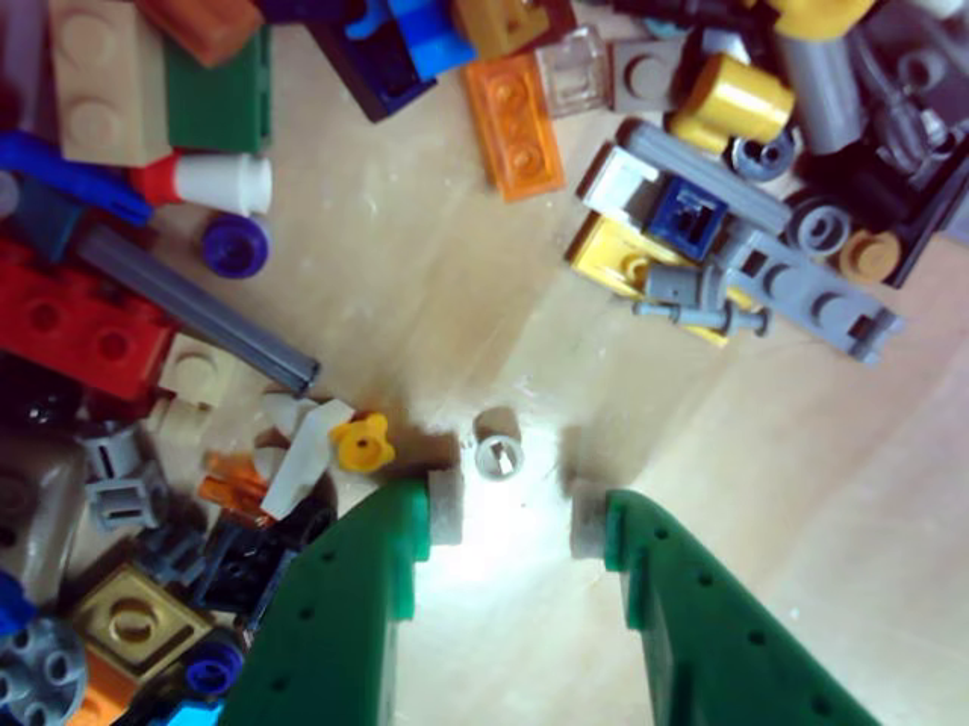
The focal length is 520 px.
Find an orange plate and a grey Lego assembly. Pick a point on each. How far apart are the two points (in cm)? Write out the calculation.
Orange plate: at (517, 132), depth ~ 7.8 cm
Grey Lego assembly: at (775, 273), depth ~ 8.3 cm
Difference in the image plane ~ 4.6 cm
Depth difference = 8.3 - 7.8 = 0.5 cm
Straight-line distance = sqrt(difference in the image plane**2 + depth difference**2) = sqrt(4.6**2 + 0.5**2) = 4.6 cm
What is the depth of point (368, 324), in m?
0.09
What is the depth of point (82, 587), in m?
0.09
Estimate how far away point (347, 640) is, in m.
0.07
